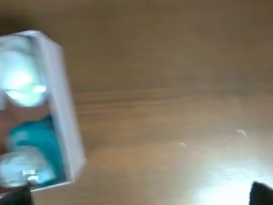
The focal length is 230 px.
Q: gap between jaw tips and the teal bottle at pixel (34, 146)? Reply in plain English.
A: Approximately 0.193 m.
